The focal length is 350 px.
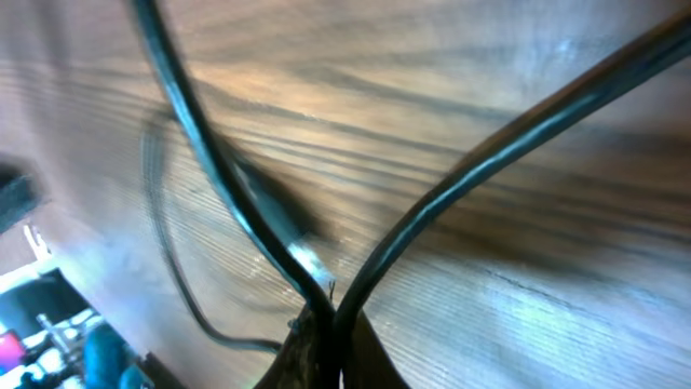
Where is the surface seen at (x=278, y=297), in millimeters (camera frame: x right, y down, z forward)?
(-32, 52, 175)

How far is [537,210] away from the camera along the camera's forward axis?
82 millimetres

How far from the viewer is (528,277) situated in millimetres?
90

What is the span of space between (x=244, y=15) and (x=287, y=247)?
9.0 centimetres

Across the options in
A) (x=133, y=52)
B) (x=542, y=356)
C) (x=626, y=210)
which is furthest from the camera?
(x=133, y=52)

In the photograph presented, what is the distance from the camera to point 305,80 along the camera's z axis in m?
0.107

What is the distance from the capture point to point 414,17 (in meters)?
0.080

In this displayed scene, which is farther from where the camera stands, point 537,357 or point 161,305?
point 161,305

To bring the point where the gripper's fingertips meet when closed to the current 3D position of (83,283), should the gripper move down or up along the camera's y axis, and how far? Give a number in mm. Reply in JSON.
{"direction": "down", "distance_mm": 107}

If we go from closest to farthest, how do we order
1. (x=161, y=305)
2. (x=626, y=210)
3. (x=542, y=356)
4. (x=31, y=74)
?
(x=626, y=210) → (x=542, y=356) → (x=31, y=74) → (x=161, y=305)

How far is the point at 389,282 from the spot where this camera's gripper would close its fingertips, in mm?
32

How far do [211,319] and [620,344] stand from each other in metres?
0.237

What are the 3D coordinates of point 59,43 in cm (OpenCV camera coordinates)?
(-16.9, -8.9, 20.8)

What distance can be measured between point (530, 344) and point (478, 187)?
0.049 meters

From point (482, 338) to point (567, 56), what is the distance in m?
0.082

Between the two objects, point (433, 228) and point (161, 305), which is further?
point (161, 305)

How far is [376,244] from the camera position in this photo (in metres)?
0.118

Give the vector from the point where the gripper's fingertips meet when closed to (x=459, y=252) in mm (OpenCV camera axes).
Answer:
(34, -18, 5)

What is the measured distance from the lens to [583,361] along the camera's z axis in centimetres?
9.0

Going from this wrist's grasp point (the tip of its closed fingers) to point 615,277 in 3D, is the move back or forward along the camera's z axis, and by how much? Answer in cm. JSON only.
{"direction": "back", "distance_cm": 1.7}

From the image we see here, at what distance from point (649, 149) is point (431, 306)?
0.239 ft

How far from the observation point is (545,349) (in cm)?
9.6

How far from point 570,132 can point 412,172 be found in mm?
39

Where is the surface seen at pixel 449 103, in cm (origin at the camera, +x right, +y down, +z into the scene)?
(2.6, -2.1, 8.4)

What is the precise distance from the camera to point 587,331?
8.6 centimetres

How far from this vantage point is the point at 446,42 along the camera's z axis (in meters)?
0.078
